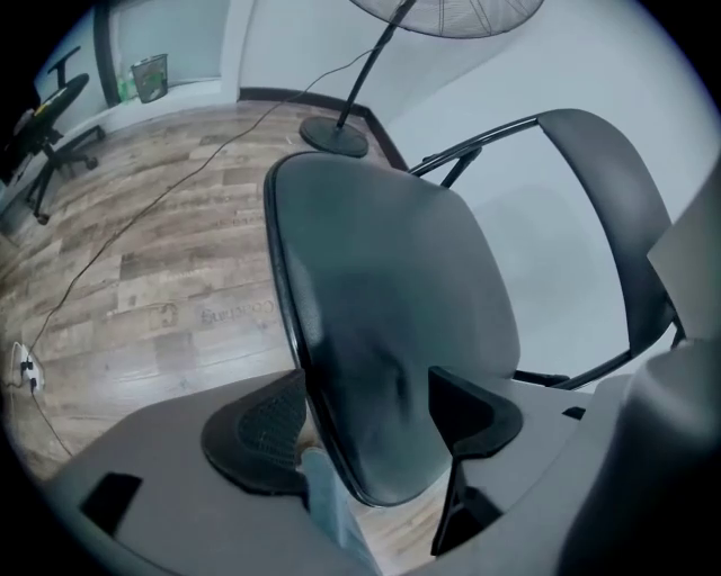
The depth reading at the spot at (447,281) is 15 centimeters.
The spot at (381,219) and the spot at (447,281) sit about 8 centimeters from each other.
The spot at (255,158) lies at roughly 55 centimeters from the camera.
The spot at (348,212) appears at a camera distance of 12 centimeters.
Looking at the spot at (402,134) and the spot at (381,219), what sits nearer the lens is the spot at (381,219).
